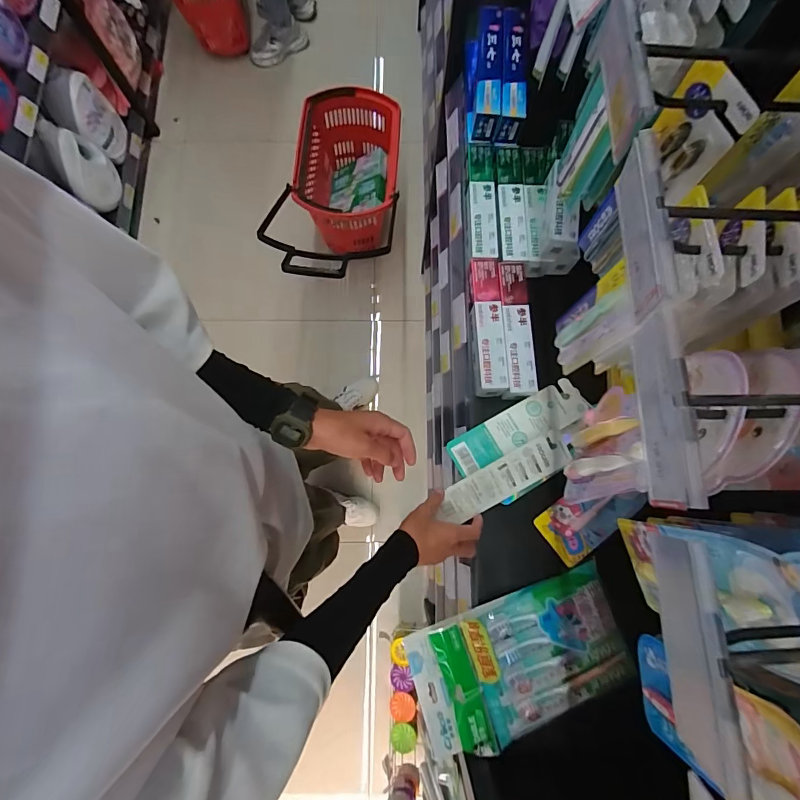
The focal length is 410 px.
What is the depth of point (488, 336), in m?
0.668
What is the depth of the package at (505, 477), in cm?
63.7
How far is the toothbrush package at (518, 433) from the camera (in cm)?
66.3
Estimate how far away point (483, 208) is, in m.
0.713
